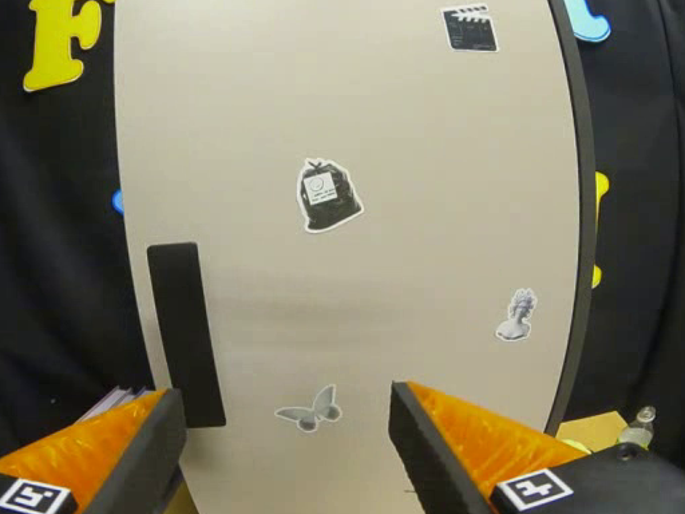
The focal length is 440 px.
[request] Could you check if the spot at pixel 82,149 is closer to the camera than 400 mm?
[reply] No.
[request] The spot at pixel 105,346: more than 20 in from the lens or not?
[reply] Yes.
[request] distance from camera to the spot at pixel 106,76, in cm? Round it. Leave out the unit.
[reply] 78
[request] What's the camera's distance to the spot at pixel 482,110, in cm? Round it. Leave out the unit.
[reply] 32
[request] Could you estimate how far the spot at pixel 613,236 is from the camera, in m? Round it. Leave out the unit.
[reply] 0.91
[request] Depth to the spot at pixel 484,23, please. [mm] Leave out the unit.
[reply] 306
